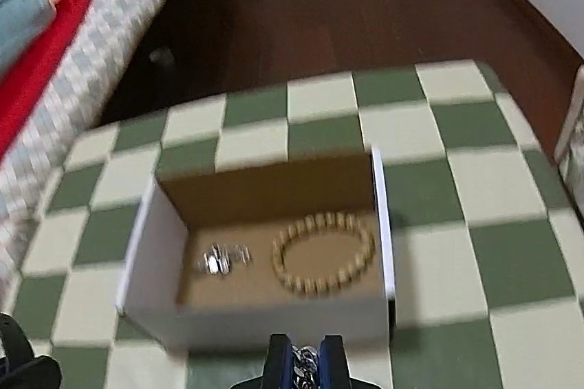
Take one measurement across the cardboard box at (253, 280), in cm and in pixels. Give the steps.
True size ≈ 13.3 cm
Edges: (247, 167), (258, 347)
Size in pixels = √((258 - 247)² + (347 - 167)²) = 180 px
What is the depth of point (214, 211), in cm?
35.2
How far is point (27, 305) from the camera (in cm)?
36.4
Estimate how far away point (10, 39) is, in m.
0.64
